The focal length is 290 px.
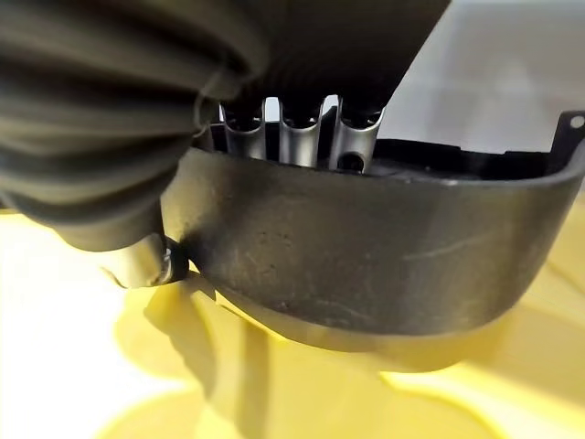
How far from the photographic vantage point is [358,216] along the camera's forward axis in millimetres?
76

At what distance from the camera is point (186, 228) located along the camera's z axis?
0.109 metres

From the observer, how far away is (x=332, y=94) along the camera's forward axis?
0.319 ft

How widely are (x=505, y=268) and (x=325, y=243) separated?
5.3 cm

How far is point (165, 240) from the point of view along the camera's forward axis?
0.108 m

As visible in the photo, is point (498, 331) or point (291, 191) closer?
point (291, 191)

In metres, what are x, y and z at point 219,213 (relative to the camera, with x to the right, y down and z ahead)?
(-0.019, -0.007, 0.094)

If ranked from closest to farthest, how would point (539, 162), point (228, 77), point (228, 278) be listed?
point (228, 77) < point (228, 278) < point (539, 162)

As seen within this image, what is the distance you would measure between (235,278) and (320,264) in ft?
0.111

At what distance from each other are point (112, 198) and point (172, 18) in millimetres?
39

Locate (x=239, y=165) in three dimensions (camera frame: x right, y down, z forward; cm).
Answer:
(-1.1, -1.9, 8.1)

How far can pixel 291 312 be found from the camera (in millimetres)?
98

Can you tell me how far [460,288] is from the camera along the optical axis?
84mm

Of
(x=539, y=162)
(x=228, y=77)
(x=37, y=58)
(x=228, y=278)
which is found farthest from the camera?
(x=539, y=162)

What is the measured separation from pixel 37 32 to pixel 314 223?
0.065 metres

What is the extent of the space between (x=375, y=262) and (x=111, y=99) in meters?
0.071

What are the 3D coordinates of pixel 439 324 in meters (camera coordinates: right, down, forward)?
(0.050, 0.028, 0.091)

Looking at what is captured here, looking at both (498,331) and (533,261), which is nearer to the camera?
(533,261)

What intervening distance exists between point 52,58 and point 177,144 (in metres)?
0.028

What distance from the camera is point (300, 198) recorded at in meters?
0.079

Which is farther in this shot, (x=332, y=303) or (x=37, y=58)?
(x=332, y=303)

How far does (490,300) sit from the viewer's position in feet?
0.294

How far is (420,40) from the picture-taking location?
2.79 inches
